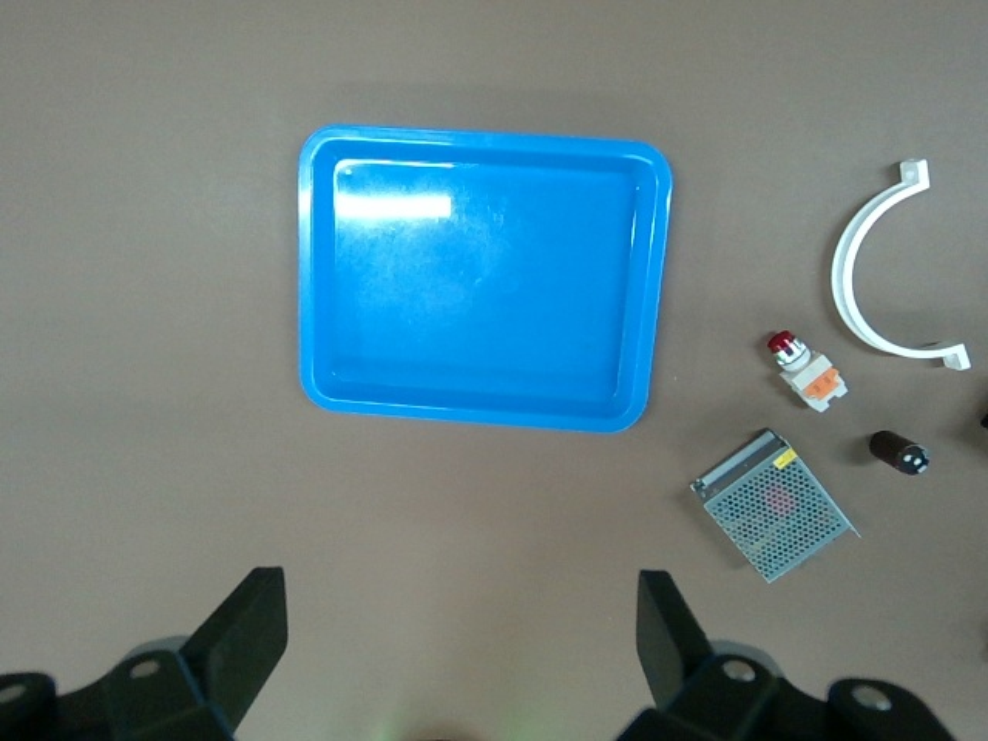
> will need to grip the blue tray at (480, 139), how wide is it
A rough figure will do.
Approximately 34 cm.
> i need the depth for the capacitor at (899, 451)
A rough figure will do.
That's 55 cm.
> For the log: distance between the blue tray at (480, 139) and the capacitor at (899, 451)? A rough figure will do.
~47 cm
